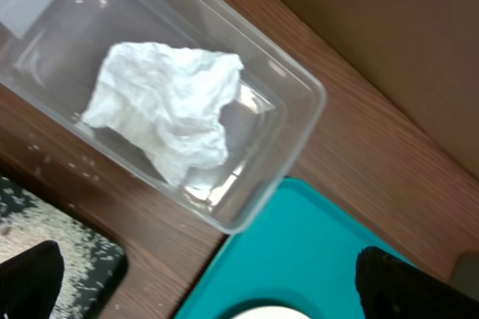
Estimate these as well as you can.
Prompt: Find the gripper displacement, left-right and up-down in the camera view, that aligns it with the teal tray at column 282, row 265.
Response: Right: 95 millimetres; down: 253 millimetres.

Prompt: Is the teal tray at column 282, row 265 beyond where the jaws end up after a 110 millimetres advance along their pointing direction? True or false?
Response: True.

